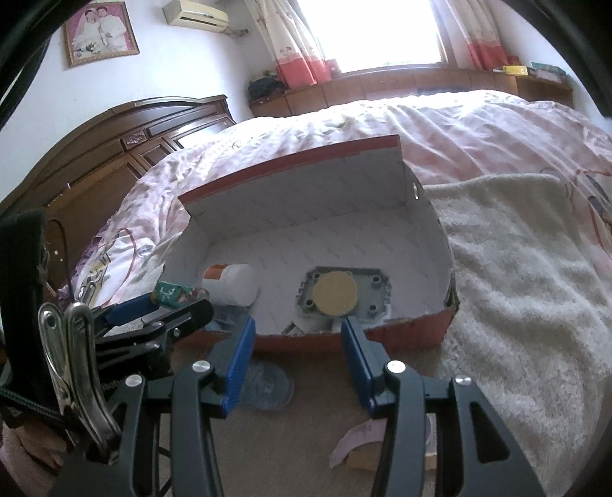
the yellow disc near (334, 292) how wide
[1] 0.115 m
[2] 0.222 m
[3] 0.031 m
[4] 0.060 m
3

